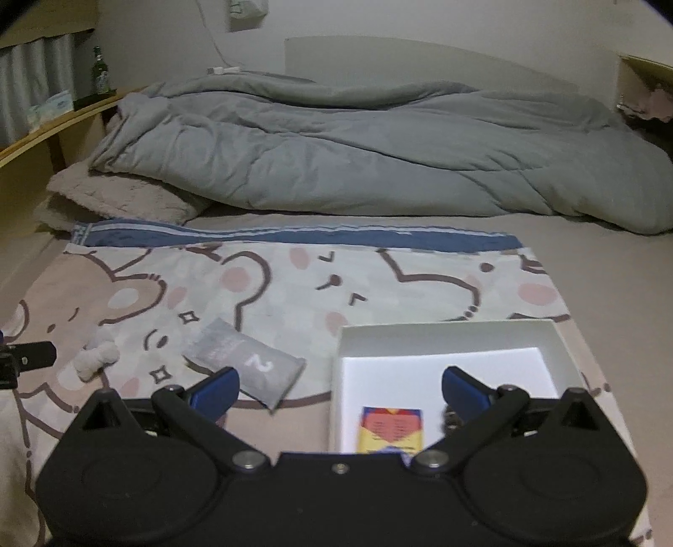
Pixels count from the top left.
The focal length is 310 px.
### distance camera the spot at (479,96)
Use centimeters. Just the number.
77.1

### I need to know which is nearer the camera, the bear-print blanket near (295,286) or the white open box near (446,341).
white open box

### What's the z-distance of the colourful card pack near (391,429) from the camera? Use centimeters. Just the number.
27.4

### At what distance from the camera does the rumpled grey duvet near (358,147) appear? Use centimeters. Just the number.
63.3

